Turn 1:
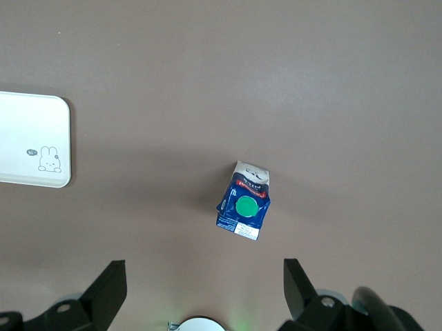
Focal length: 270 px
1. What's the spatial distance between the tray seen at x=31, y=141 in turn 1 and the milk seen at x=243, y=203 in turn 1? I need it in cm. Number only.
55.6
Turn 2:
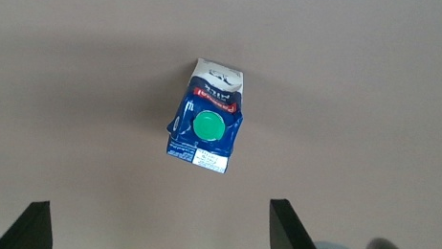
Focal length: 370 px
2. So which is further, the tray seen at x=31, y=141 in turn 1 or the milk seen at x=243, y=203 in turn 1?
tray
